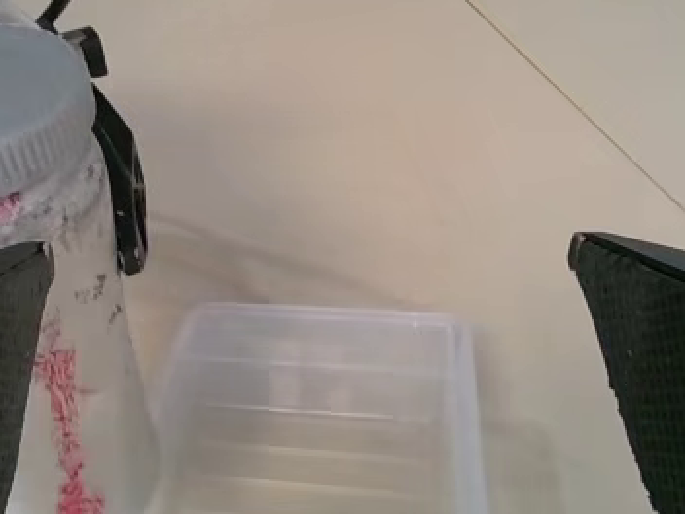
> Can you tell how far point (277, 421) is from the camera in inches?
About 11.0 in
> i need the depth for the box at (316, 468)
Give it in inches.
About 10.4 in
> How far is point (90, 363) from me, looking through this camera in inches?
About 5.9 in
